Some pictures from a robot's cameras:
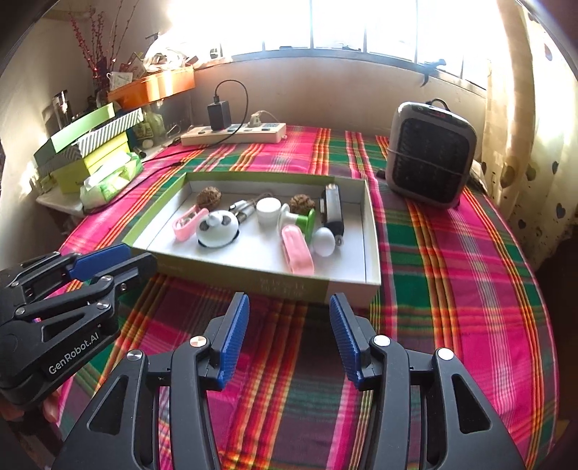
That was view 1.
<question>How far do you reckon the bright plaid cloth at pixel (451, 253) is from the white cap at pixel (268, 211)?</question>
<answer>That's roughly 214 mm.</answer>
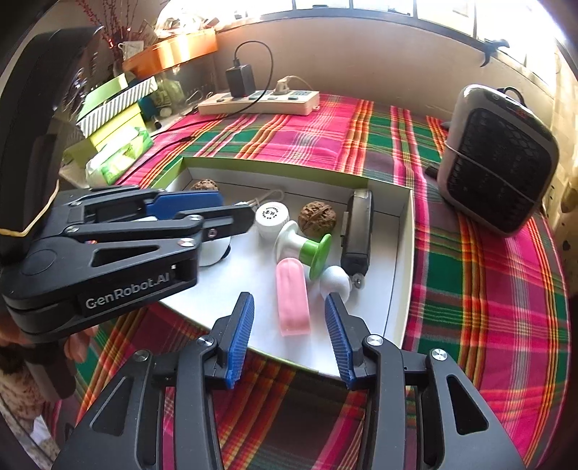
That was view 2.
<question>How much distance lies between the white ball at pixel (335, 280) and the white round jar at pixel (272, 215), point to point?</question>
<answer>My estimate is 75 mm.</answer>
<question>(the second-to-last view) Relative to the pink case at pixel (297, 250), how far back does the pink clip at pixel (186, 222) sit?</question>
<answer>Estimated 53 mm.</answer>
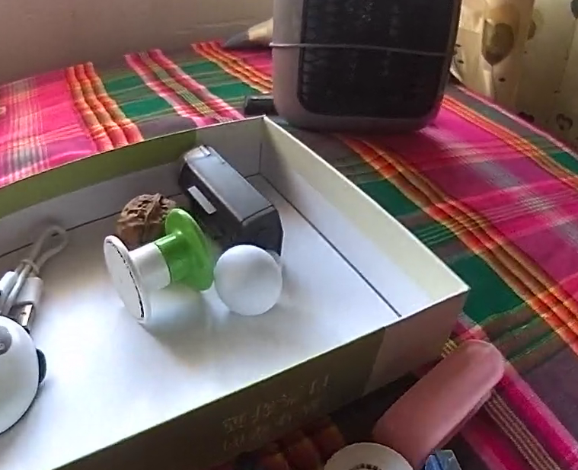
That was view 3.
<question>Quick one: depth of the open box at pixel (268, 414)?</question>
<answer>Close to 120 mm.</answer>
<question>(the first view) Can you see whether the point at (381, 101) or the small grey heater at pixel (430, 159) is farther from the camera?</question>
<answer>The point at (381, 101) is the farther one.</answer>
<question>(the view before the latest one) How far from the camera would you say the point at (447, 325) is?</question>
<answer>Somewhere near 123 mm.</answer>
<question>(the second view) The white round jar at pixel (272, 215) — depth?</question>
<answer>Maybe 175 mm.</answer>
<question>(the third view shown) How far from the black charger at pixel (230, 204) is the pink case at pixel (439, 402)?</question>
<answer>~111 mm</answer>
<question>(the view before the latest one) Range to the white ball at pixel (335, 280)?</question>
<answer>Looks like 131 mm.</answer>
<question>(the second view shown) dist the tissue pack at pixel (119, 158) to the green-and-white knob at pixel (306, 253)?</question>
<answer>roughly 371 mm</answer>
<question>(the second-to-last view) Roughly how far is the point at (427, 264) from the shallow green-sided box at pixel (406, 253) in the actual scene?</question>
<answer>Close to 39 mm.</answer>
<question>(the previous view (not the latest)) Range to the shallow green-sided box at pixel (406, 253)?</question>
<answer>137 mm.</answer>
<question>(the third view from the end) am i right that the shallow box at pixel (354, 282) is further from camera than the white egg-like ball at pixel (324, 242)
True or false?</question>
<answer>false</answer>
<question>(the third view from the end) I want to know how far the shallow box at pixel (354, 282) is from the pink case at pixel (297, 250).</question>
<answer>59 mm</answer>
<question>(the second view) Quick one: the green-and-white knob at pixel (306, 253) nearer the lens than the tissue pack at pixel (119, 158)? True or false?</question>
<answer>true</answer>
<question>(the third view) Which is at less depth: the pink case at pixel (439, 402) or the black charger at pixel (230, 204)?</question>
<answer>Going with the pink case.</answer>
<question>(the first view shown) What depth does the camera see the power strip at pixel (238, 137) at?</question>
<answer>I'd estimate 437 mm.</answer>
